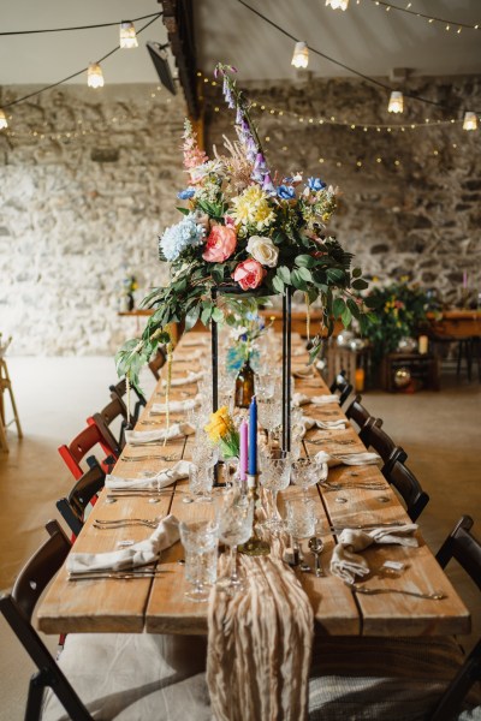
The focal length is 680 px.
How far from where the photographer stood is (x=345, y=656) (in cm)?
198

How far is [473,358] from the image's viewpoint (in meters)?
8.67

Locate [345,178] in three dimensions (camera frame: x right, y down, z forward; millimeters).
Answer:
(1325, -2294, 8617)

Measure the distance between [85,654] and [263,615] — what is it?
2.60ft

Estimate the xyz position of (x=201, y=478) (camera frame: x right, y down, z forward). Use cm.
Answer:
(-13, 39, 224)

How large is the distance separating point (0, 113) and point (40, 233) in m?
2.49

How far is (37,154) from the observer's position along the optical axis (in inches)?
343

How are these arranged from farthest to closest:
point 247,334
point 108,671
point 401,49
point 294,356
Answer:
point 401,49, point 294,356, point 247,334, point 108,671

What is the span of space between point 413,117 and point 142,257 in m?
3.83

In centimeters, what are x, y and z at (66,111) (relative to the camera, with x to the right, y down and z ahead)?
(-219, -314, 861)

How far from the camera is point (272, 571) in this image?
1.74 metres

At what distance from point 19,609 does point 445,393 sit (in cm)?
592

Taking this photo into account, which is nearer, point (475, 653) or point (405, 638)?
point (475, 653)

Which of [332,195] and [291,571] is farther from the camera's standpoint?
[332,195]

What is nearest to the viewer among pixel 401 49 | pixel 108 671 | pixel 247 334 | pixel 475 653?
pixel 475 653

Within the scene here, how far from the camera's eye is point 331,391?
13.9ft

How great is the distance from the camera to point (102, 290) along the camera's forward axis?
351 inches

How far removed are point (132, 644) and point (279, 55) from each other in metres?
7.17

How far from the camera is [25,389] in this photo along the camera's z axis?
7121 mm

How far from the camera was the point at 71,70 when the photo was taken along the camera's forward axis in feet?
25.8

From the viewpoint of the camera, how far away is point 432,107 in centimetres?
850

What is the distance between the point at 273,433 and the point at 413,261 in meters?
6.48

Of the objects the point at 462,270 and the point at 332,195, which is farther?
the point at 462,270
